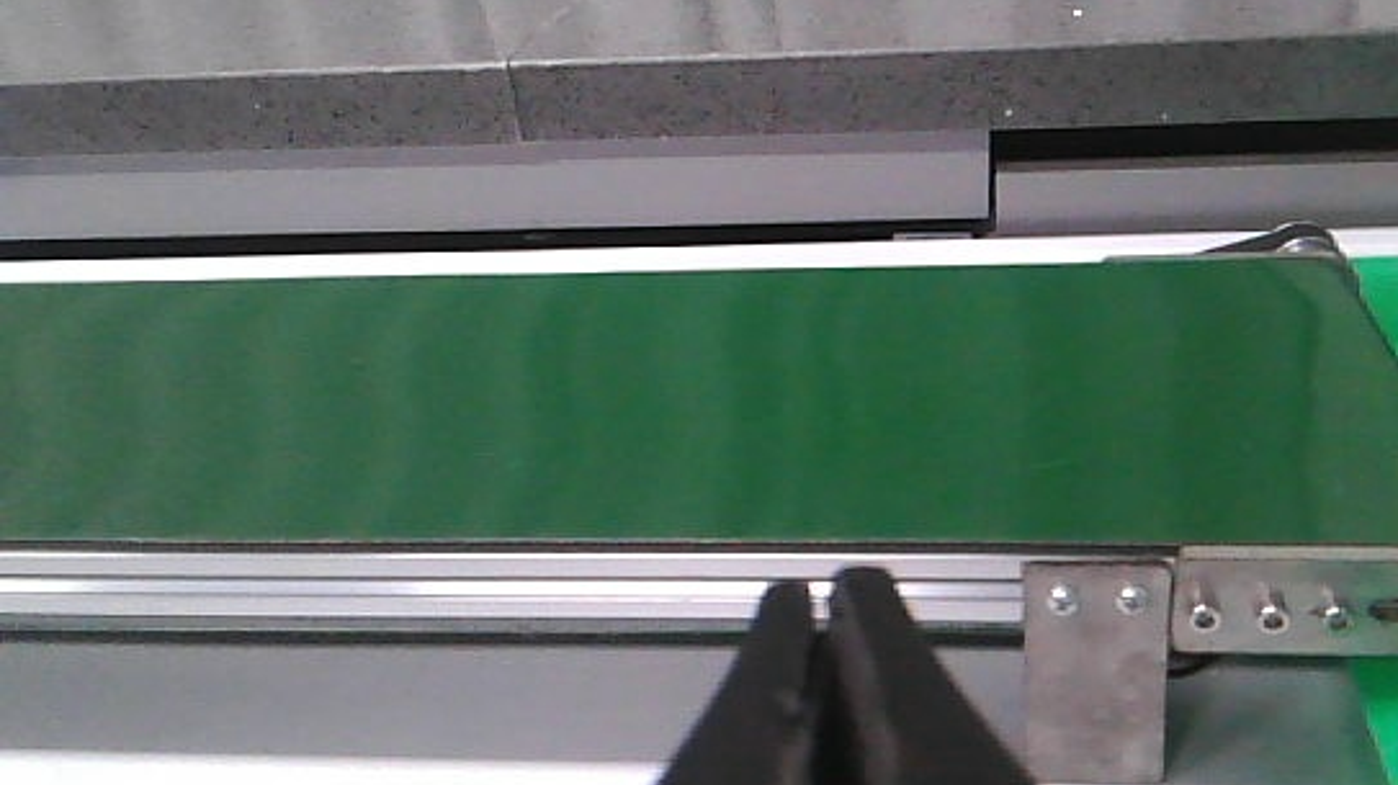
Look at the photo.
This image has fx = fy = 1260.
I'm curious how wide the metal bracket at (1095, 613) is. (in meters) Reply in plain English.
The estimated width of the metal bracket at (1095, 613) is 0.032 m.

Where along the depth axis is the metal bracket at (1095, 613), counting from the camera (meters)? Reply in plain English.
In camera coordinates, the metal bracket at (1095, 613) has a depth of 0.295 m.

